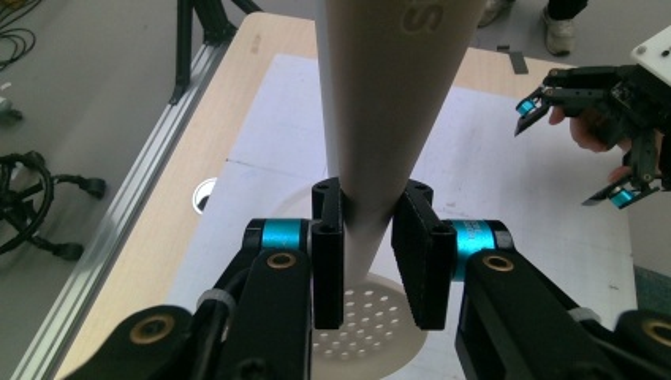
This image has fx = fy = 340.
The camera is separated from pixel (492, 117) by 471 mm.
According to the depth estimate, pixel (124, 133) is 1227 mm from the camera.
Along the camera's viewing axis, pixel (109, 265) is 1039 mm out.
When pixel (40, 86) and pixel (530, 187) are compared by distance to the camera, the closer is pixel (530, 187).
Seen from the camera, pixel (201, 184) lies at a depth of 456 mm.
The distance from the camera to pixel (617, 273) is 382 mm.
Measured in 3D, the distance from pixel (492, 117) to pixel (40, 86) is 1638 mm.
